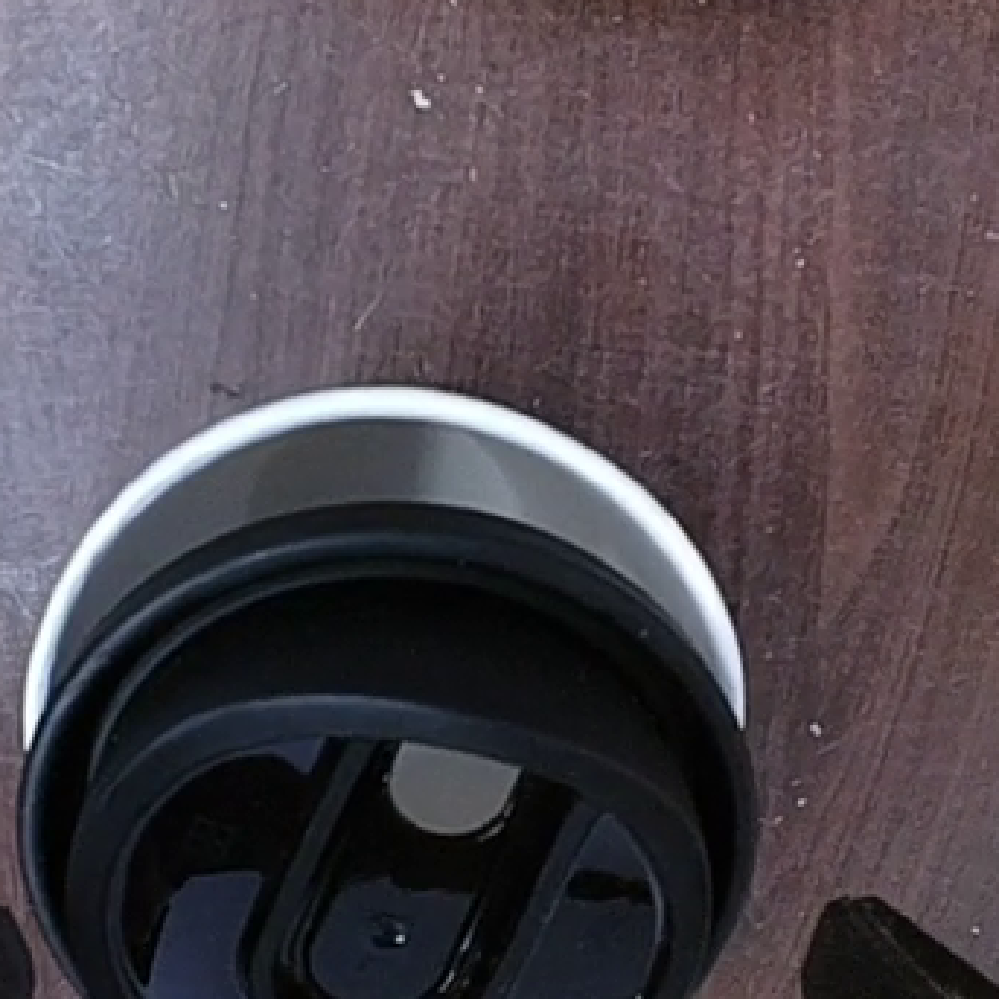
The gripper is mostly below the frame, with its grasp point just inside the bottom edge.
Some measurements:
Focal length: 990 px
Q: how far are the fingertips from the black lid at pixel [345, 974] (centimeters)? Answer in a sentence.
The distance from the fingertips to the black lid is 1.1 cm.
